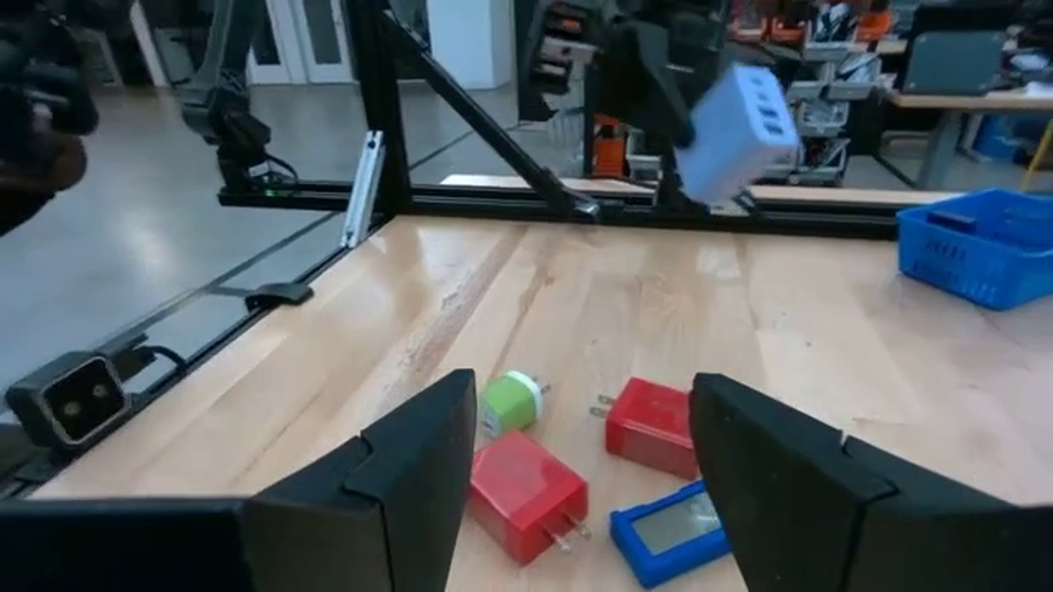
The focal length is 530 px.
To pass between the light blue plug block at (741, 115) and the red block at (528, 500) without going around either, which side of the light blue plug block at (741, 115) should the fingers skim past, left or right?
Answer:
Left.
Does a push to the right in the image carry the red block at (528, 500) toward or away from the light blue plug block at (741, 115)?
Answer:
Toward.
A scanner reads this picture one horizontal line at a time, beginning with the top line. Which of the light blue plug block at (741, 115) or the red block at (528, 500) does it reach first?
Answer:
The light blue plug block.
